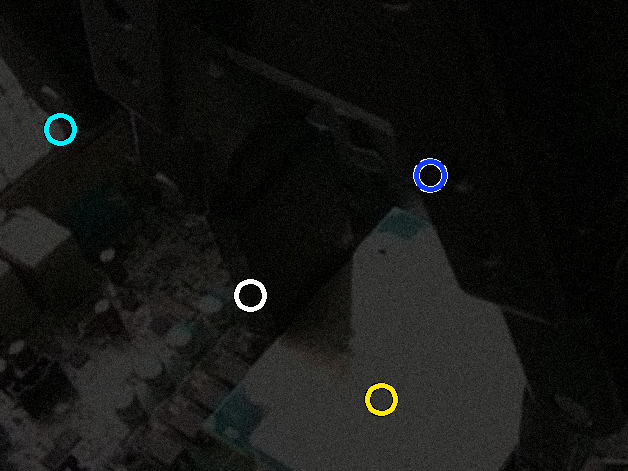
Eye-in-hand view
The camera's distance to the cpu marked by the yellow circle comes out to one hundred sixty-eight millimetres.
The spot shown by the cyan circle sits three hundred twenty-seven millimetres from the camera.
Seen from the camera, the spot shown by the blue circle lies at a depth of eighty-seven millimetres.
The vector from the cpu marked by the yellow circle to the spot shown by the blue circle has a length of eighty-eight millimetres.
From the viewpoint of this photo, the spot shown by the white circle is one hundred seventy millimetres away.
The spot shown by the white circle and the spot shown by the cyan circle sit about one hundred eighty-one millimetres from each other.
